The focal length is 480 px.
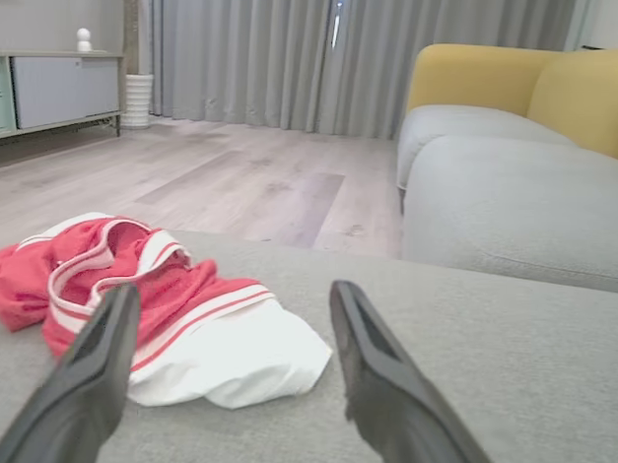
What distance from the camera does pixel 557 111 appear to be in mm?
2259

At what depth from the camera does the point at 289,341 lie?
310 mm

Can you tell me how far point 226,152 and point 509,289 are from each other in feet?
8.073

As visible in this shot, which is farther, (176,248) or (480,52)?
(480,52)

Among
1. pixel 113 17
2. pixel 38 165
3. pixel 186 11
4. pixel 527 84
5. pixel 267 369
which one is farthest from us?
pixel 186 11

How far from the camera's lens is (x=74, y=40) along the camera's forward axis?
2858 mm

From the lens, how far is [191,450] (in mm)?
235

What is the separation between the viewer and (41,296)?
1.028 feet

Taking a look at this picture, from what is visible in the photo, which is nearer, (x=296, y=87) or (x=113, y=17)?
(x=113, y=17)

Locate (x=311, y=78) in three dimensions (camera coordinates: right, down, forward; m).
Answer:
(0.011, -1.149, 3.728)

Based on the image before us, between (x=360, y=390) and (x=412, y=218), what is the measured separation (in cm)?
119.3

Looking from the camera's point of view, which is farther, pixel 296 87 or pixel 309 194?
pixel 296 87

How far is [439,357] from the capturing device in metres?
0.335

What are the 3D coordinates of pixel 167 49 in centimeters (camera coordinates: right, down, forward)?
(-113.0, -145.7, 379.3)

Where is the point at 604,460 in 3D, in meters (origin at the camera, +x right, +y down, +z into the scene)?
(0.153, 0.120, 0.265)

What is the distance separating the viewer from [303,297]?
0.400 m

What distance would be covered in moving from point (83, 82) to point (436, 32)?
93.72 inches

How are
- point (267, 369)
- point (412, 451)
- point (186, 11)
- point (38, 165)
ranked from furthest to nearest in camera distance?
point (186, 11) > point (38, 165) > point (267, 369) > point (412, 451)

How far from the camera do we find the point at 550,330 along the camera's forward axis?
0.390m

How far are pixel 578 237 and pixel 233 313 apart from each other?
23.03 inches

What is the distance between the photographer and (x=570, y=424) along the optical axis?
288 mm

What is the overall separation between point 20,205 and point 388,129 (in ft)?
9.057

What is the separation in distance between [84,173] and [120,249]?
1957mm
